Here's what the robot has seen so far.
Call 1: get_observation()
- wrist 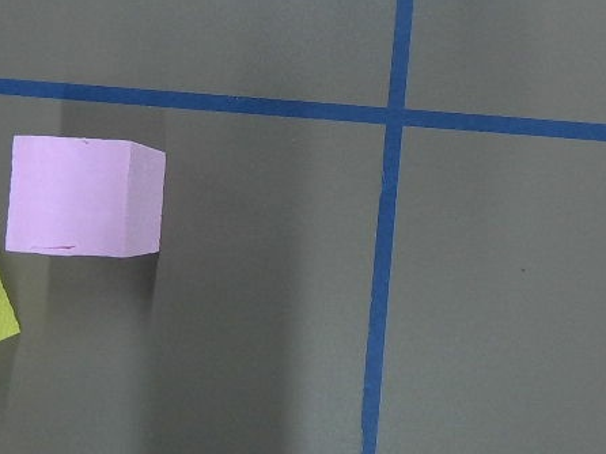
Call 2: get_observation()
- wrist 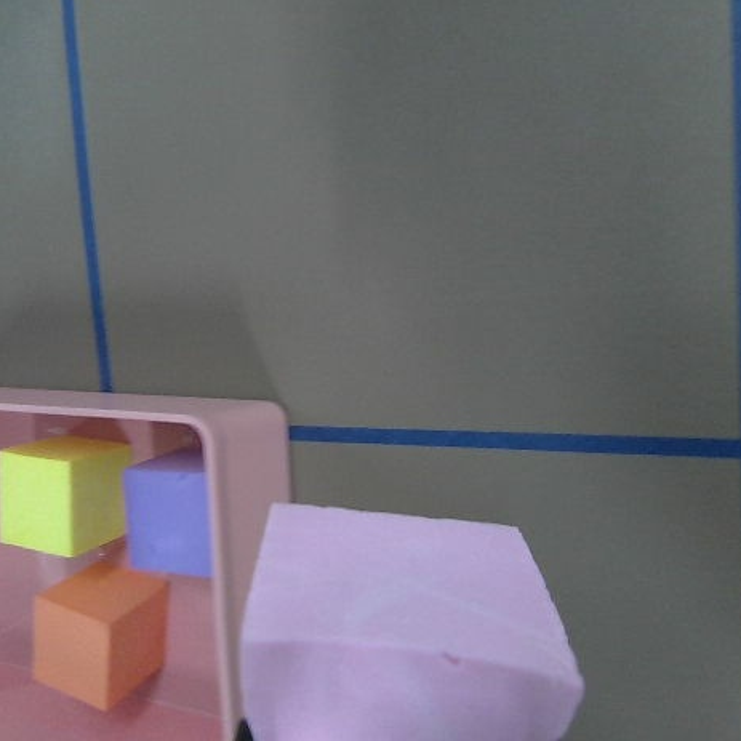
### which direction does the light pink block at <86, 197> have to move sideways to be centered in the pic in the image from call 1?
Right

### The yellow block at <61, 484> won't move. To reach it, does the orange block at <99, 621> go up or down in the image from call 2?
Up

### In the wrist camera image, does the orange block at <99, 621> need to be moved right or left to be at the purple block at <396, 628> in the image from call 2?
Right

